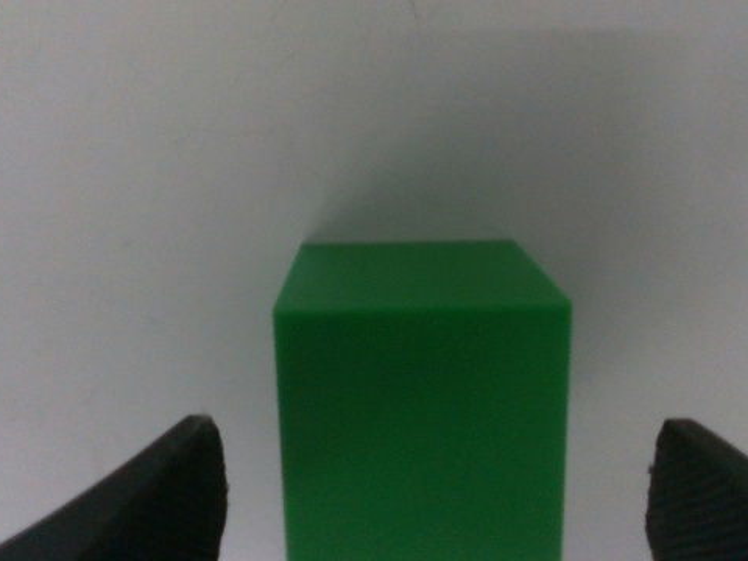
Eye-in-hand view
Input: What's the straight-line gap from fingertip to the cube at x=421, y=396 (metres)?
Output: 0.016 metres, roughly.
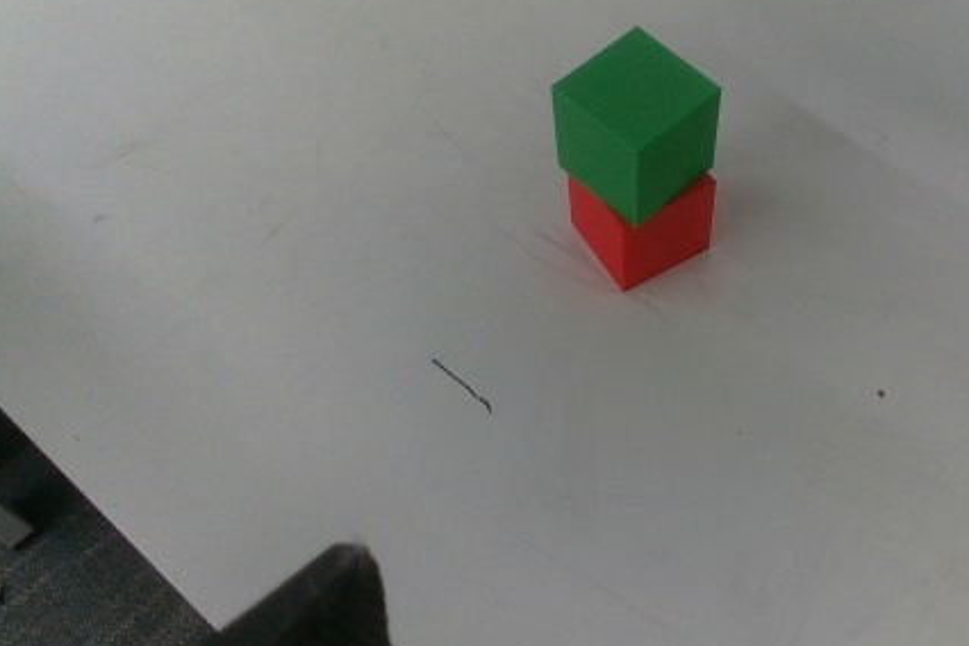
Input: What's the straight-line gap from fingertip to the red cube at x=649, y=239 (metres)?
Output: 0.348 metres, roughly.
